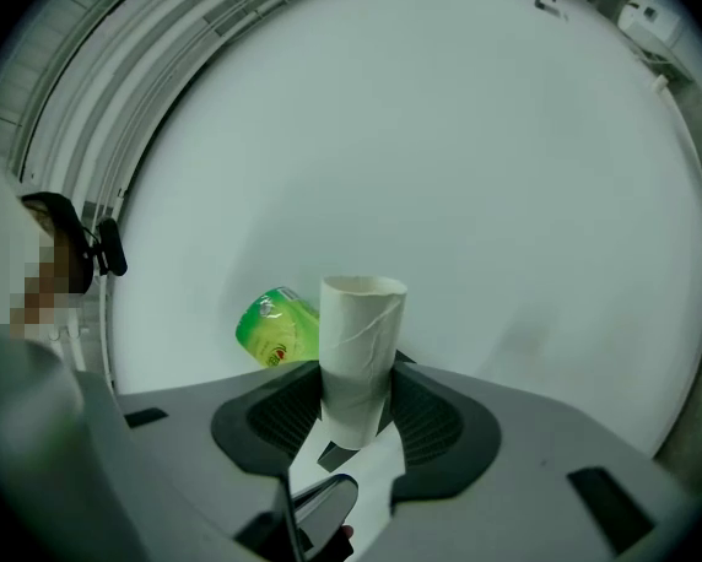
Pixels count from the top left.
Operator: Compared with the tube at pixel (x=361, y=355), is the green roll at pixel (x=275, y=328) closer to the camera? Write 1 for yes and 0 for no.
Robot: 0
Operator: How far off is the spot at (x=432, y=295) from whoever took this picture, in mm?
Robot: Approximately 216 millimetres.
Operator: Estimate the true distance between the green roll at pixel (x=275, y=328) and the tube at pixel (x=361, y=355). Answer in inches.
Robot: Approximately 4.7 inches.
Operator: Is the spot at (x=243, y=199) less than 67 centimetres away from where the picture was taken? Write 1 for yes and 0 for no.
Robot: 1
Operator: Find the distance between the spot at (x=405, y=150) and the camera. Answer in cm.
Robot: Approximately 22.6 centimetres.
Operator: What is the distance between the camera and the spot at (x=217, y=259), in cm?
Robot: Approximately 32.3 centimetres.
